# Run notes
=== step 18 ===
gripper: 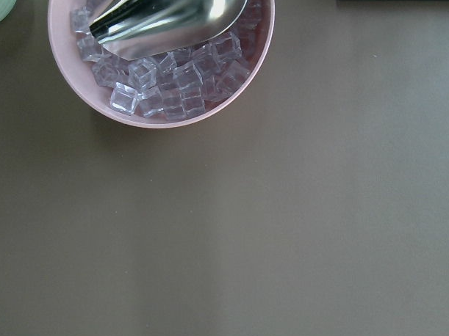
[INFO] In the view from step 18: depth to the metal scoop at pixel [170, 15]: 31 centimeters
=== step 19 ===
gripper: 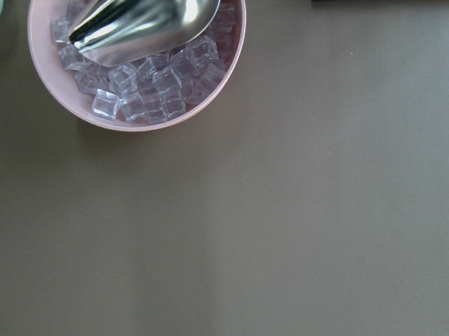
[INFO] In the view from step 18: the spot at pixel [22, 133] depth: 41 centimeters
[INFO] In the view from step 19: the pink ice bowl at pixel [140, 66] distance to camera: 35 centimeters
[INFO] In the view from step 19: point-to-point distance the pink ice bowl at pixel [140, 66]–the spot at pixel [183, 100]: 5 centimeters
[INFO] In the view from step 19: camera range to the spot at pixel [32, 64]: 42 centimeters
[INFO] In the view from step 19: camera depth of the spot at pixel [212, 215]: 40 centimeters
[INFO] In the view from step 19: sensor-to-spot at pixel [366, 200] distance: 39 centimeters
